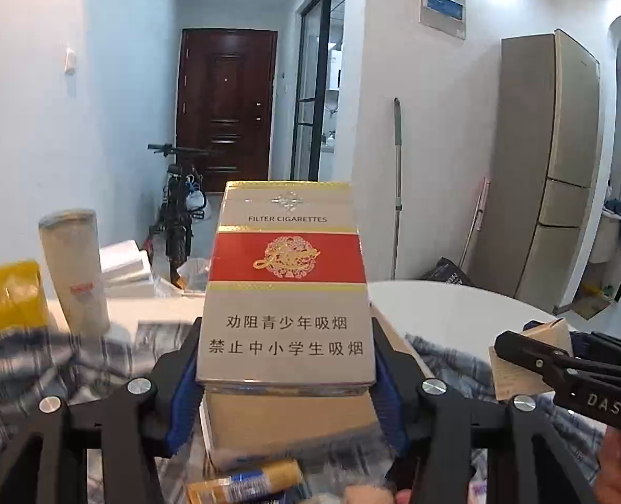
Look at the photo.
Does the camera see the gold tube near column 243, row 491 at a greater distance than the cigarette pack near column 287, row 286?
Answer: yes
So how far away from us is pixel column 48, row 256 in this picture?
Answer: Roughly 0.29 m.
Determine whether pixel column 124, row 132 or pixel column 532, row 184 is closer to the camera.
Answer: Going with pixel column 532, row 184.
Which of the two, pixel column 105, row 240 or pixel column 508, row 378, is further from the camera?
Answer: The more distant is pixel column 105, row 240.
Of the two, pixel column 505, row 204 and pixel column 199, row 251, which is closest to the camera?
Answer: Pixel column 505, row 204, by the look of it.
